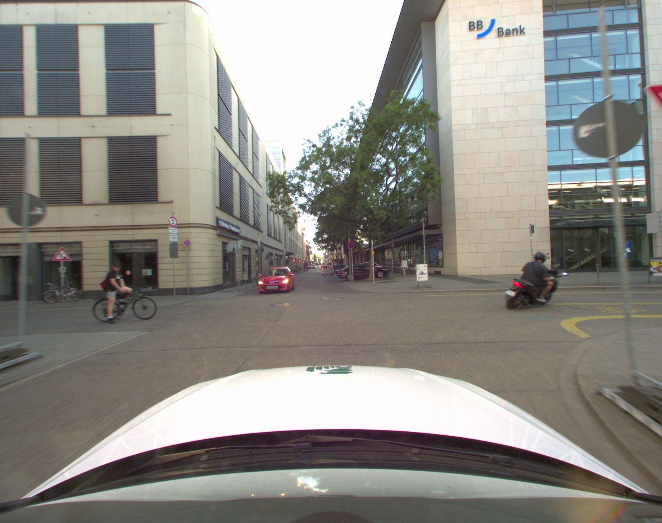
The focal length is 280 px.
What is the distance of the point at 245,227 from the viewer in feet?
84.7

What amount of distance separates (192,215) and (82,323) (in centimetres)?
1007

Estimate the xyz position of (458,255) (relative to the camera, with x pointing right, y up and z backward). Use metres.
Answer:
(9.55, 0.40, -21.07)

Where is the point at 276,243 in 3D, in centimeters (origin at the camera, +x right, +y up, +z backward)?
(-852, 276, -4313)

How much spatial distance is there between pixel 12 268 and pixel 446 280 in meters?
27.8

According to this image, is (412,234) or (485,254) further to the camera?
(412,234)

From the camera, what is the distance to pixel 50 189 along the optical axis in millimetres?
16854

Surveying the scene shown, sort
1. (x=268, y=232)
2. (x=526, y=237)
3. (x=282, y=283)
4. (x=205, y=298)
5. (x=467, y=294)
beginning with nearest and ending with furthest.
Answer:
(x=467, y=294) → (x=205, y=298) → (x=282, y=283) → (x=526, y=237) → (x=268, y=232)

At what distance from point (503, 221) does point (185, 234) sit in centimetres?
2190

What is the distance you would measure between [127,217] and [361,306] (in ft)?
52.7

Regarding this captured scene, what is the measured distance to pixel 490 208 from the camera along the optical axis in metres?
21.0

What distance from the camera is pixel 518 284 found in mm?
7790

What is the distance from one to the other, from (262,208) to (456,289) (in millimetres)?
25440

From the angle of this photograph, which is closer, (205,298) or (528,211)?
(205,298)

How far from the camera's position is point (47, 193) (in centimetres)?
1683

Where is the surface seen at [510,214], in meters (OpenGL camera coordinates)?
(13.27, 3.44, -20.86)

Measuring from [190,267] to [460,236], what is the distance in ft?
61.8

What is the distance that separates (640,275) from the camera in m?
16.8

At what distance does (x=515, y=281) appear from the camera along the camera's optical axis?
783 centimetres

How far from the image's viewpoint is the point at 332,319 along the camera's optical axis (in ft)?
24.0

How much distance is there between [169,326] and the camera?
731 cm

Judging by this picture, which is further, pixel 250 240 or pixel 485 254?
pixel 250 240

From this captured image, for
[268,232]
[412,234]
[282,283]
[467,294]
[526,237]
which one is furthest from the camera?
[268,232]
